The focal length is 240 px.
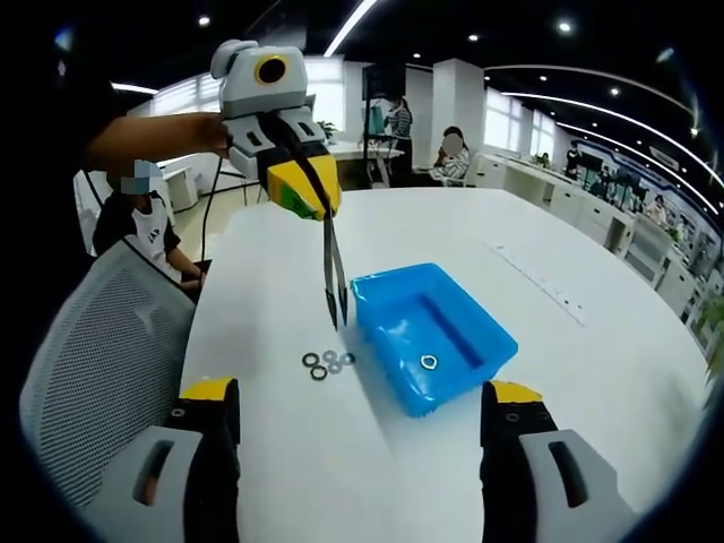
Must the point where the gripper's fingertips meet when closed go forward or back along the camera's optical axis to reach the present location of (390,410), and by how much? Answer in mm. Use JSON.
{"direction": "forward", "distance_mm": 75}

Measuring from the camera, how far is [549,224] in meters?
0.653

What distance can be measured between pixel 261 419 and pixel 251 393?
1.29 inches

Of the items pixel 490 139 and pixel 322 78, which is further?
pixel 490 139

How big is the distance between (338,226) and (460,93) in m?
4.350

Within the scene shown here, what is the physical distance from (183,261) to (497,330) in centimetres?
101.0

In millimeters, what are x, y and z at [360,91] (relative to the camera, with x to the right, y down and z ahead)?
(-60, -3256, 3270)

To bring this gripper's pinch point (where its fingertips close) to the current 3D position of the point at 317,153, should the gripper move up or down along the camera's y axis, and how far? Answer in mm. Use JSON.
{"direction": "up", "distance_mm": 152}

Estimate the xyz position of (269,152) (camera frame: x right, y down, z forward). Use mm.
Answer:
(-67, -88, 144)

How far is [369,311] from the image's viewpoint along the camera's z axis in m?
0.239

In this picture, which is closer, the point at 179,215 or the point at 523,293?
the point at 523,293

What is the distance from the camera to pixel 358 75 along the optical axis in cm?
309.4

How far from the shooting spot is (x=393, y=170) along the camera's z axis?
7.559 feet

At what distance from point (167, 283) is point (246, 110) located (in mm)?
273

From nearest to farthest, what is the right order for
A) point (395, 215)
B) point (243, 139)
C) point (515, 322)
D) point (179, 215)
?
point (243, 139), point (515, 322), point (395, 215), point (179, 215)

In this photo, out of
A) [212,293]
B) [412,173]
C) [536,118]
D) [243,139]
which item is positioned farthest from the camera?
[536,118]

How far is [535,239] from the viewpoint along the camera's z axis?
1.736ft

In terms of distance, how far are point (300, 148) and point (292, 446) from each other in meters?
0.245

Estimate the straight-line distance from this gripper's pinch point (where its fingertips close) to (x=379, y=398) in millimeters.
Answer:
103

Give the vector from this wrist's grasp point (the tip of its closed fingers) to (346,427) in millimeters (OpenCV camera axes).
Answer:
(-19, 75, 60)

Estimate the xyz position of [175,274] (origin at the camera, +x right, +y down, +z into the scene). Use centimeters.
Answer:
(-71.4, -0.8, 70.4)

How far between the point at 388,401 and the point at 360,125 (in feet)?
14.456

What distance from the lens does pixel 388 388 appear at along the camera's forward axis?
220 mm

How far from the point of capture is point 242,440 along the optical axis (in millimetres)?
161

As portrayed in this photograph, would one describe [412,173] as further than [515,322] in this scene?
Yes

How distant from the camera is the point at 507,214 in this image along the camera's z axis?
0.682 metres

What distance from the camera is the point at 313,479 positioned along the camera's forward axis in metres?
0.141
